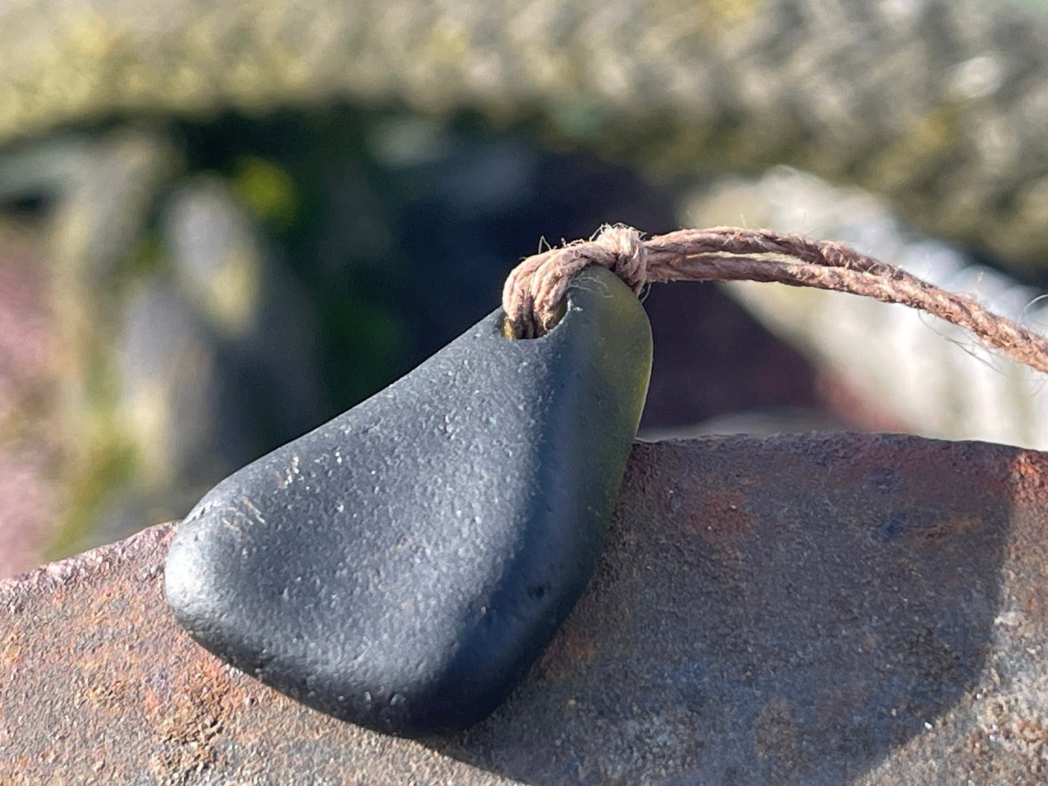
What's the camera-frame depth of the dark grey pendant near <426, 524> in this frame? The dark grey pendant near <426, 524> appears at a camera distance of 100 millimetres.
